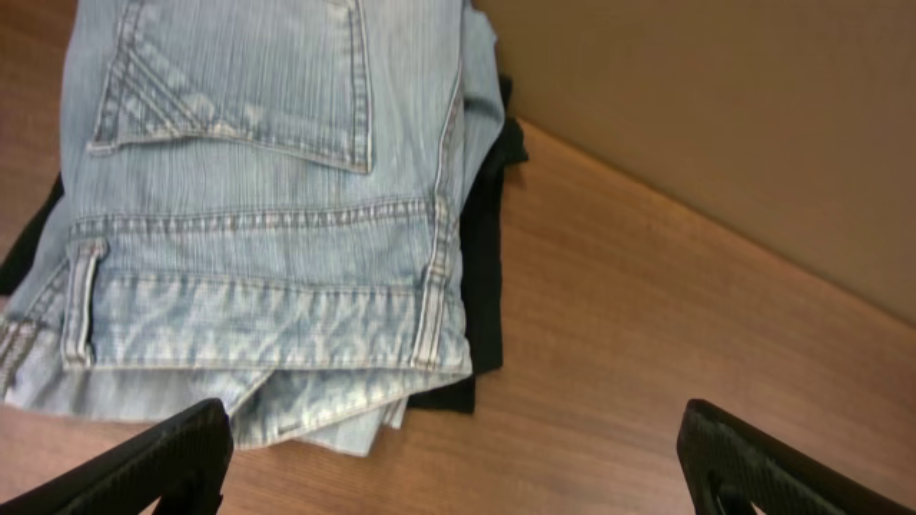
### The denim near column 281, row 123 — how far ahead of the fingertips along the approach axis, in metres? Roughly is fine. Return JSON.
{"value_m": 0.17}

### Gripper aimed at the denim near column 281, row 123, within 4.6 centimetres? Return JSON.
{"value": false}

